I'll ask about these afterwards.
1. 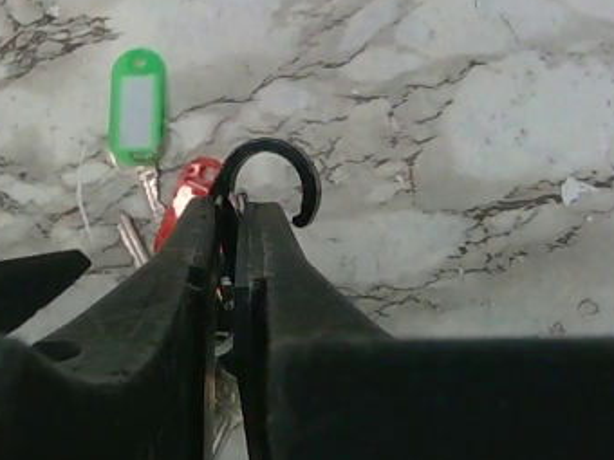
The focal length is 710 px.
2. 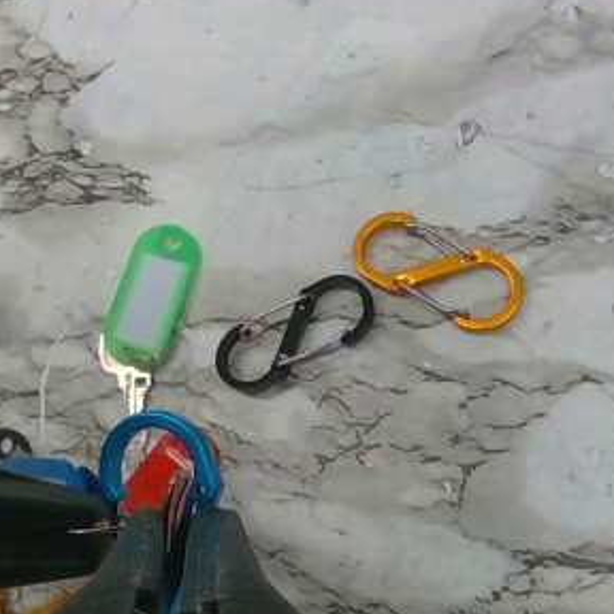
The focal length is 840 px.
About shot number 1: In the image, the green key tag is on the left.
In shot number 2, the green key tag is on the left.
